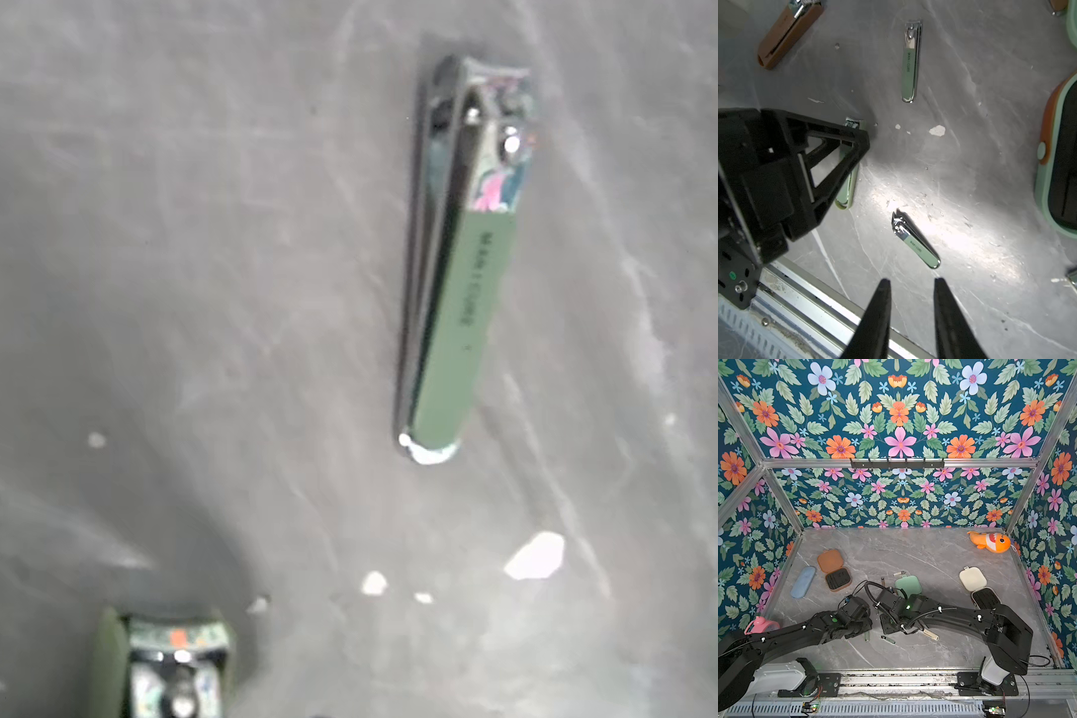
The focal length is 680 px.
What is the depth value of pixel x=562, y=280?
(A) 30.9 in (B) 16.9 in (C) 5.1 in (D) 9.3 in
(C)
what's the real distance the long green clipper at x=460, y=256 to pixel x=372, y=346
0.7 in.
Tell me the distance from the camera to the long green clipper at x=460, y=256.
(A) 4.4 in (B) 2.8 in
(A)
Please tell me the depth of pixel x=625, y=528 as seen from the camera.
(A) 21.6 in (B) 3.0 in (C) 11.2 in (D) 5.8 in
(D)
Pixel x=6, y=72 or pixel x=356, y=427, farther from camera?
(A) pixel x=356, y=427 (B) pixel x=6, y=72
(A)
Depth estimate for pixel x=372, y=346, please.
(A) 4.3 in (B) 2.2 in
(A)
